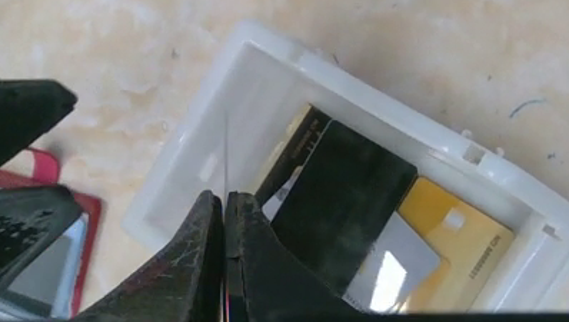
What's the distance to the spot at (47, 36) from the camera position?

16.8 inches

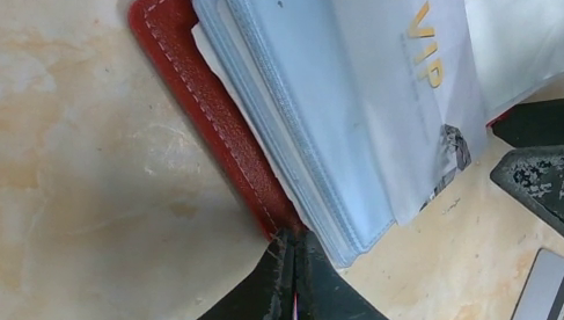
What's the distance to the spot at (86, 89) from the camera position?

4.6 inches

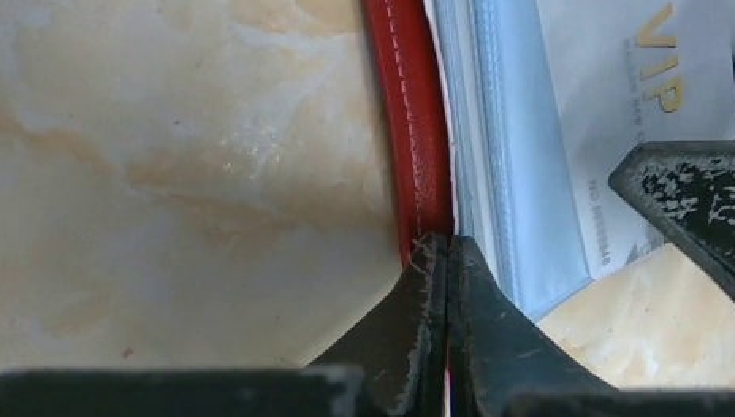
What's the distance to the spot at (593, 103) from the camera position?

5.9 inches

